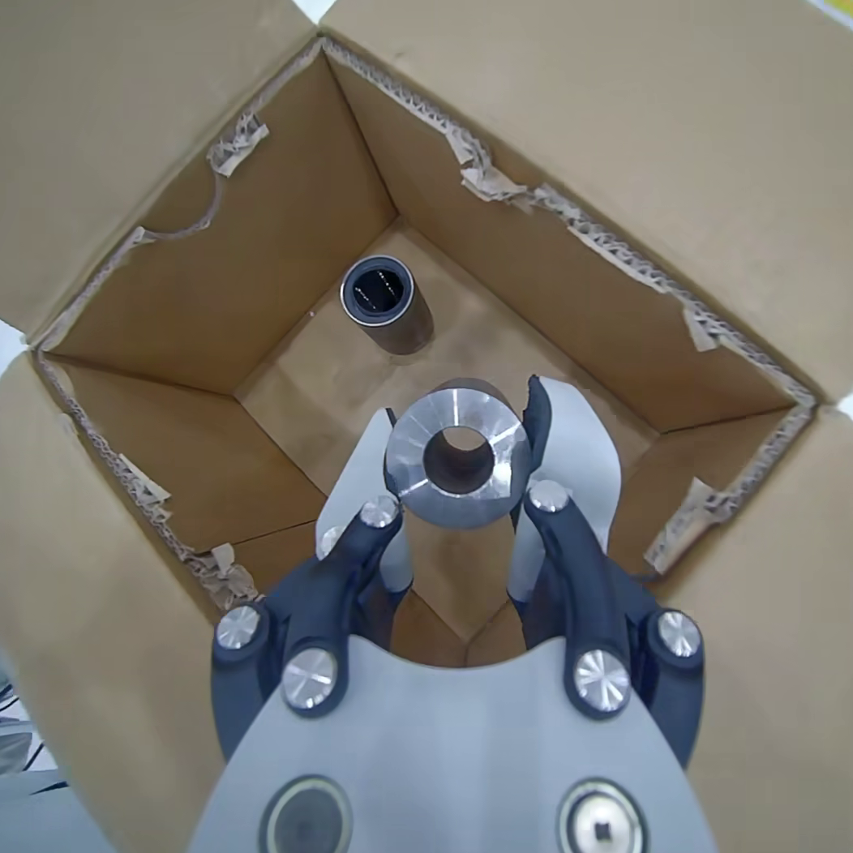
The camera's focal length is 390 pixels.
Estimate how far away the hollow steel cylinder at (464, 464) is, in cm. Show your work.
Actual size: about 3.7 cm
Edge pixels: (409, 406), (509, 512)
Apparent size = sqrt((509 - 409)^2 + (512 - 406)^2) = 146 px
Depth = focal length * actual size / apparent size = 390 * 3.7 / 146 = 9.9 cm
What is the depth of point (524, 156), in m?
0.16
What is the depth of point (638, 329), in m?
0.19
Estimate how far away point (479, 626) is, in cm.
28.8
